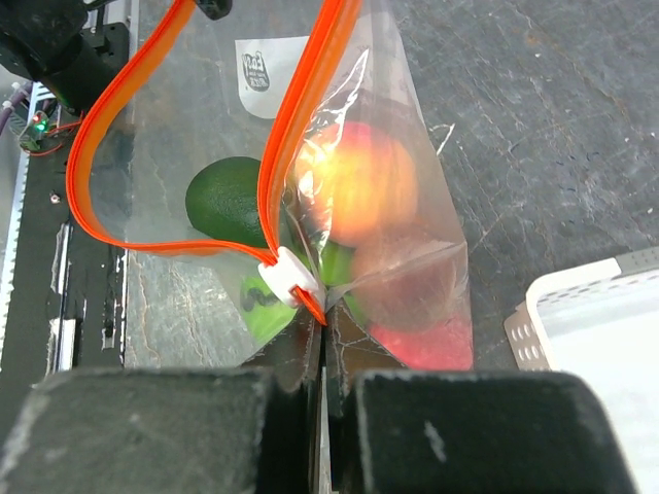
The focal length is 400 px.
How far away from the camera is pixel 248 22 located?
469 millimetres

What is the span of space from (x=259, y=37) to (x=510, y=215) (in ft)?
1.10

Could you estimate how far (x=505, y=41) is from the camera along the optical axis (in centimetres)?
42.2

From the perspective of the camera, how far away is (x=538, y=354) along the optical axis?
26.5 cm

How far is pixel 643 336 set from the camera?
1.025ft

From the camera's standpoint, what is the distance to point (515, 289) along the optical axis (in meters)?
0.34

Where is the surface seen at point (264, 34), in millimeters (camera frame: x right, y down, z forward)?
(-75, -246, 459)

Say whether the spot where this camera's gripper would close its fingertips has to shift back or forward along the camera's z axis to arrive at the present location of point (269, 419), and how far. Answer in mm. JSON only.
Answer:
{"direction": "back", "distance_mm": 113}

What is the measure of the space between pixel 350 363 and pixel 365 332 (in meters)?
0.02

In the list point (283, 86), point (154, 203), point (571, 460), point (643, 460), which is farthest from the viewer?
point (283, 86)

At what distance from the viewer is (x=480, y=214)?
36.1cm

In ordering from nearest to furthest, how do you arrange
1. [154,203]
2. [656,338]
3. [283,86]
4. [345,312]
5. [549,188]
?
[345,312] < [656,338] < [549,188] < [154,203] < [283,86]

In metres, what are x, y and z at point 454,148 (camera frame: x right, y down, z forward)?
(0.121, -0.096, 0.386)

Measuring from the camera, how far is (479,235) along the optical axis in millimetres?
355

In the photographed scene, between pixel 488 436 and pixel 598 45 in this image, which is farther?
pixel 598 45

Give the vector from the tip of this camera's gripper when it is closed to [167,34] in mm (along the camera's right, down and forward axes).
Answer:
(-80, -124, 51)

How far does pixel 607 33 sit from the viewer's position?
412mm

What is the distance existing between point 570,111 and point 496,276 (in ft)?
0.61

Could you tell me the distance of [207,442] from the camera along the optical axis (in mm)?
30

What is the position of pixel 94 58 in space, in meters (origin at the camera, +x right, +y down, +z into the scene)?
(-0.237, -0.192, 0.400)

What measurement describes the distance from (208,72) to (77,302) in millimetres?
278

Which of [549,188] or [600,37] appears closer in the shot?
[549,188]

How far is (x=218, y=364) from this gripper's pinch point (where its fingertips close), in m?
0.23

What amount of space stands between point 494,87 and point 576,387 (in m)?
0.43

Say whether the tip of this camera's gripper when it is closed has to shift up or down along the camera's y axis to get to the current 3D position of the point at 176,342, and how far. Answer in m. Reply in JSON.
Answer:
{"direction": "down", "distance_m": 0.066}

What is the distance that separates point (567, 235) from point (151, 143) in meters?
0.41

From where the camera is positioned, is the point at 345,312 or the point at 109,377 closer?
the point at 109,377
